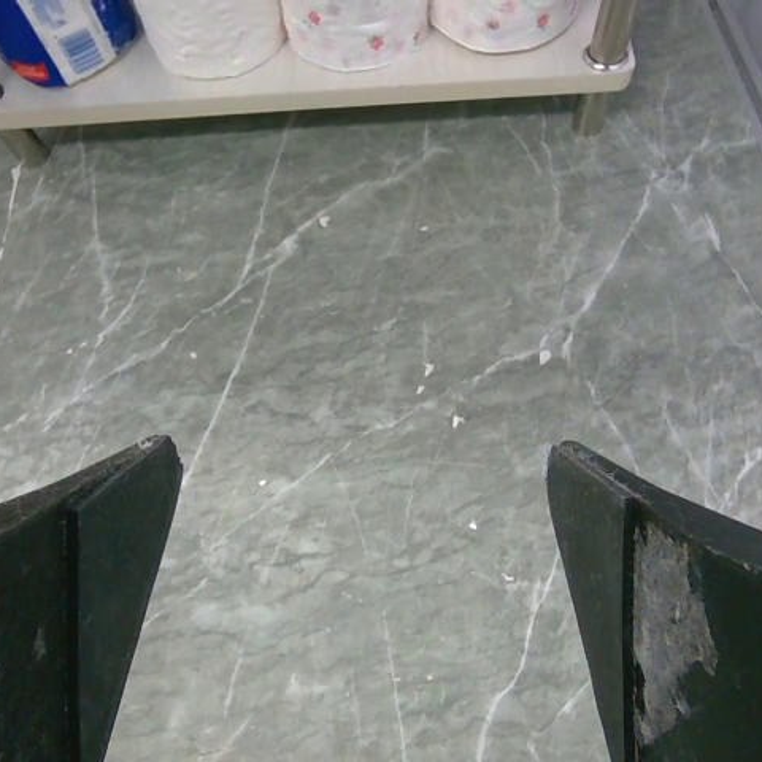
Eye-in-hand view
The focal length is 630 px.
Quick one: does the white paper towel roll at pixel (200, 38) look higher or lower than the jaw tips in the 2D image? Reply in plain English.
The white paper towel roll at pixel (200, 38) is higher in the 2D image.

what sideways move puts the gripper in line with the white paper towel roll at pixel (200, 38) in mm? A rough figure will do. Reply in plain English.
126 mm to the left to line up with the white paper towel roll at pixel (200, 38).

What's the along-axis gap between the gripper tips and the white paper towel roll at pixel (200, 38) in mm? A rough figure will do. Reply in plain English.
367 mm in the pointing direction.

